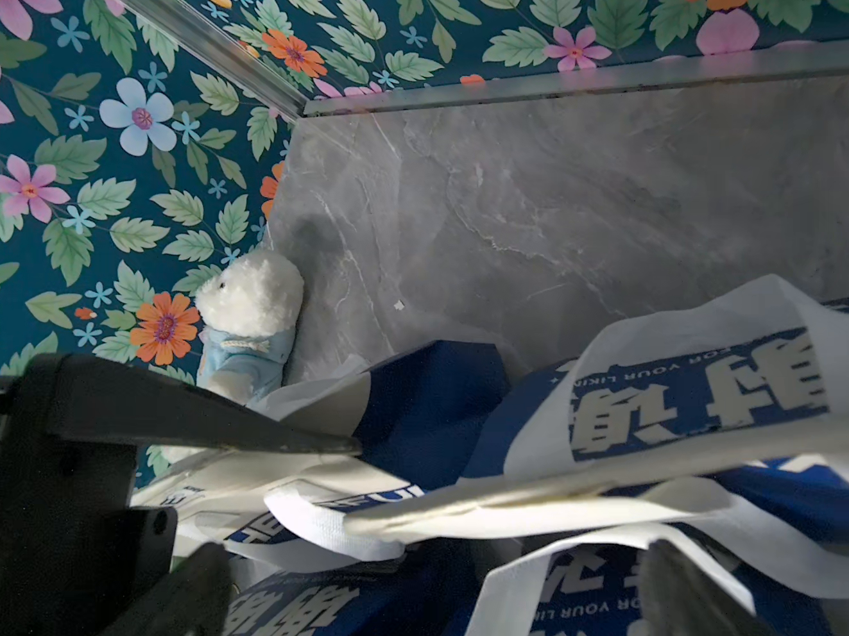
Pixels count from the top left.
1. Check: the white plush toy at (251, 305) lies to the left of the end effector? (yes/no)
Yes.
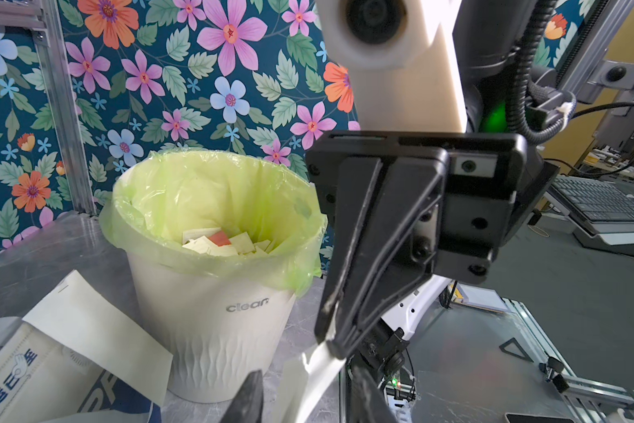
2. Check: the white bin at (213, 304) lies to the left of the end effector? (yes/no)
Yes.
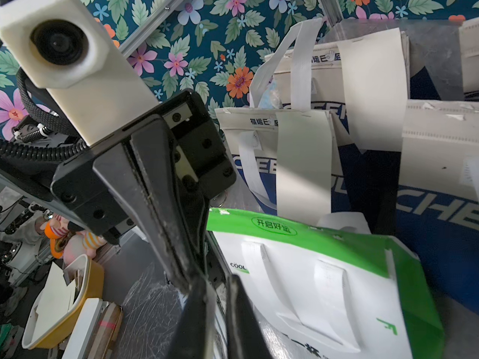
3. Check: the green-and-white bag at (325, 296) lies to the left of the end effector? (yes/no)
No.
